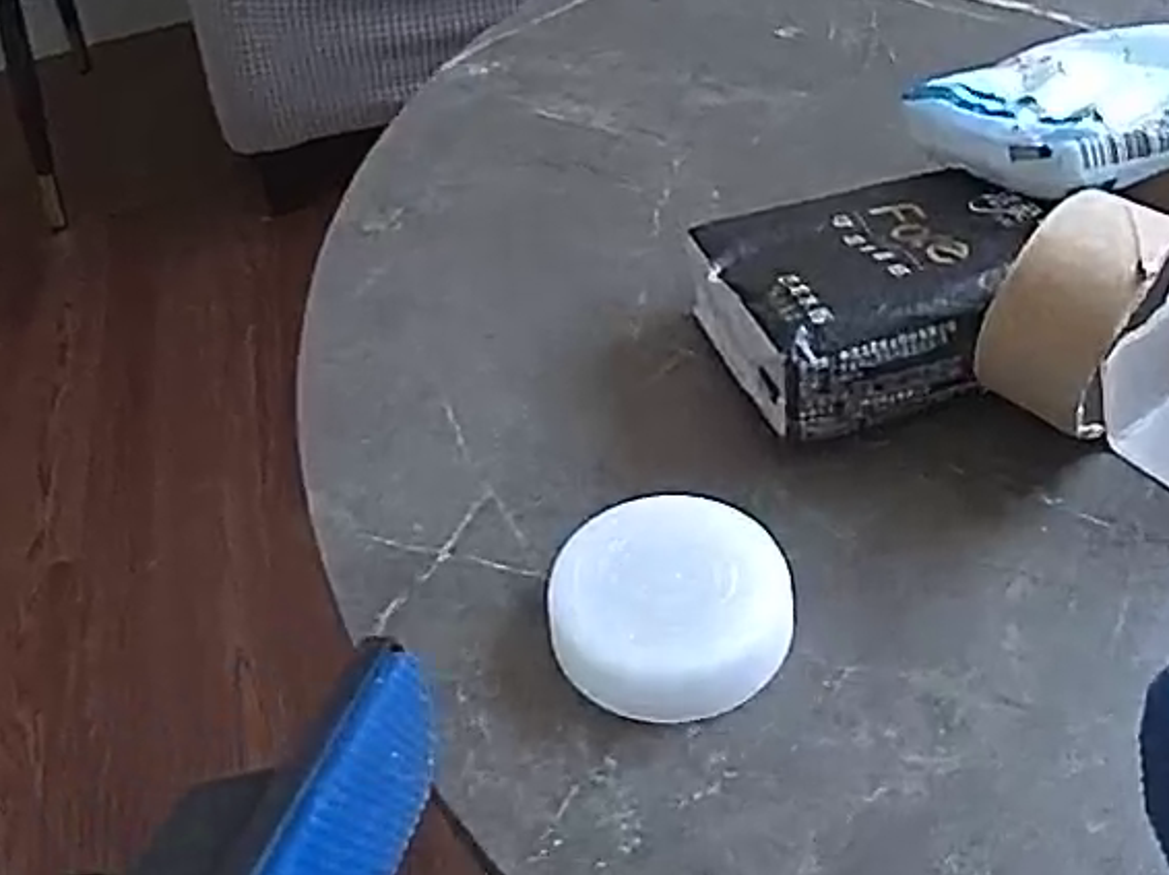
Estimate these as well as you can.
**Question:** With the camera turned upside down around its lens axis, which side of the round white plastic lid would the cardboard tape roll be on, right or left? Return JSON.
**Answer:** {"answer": "left"}

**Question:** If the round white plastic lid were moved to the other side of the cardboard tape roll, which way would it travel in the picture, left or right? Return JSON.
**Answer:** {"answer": "right"}

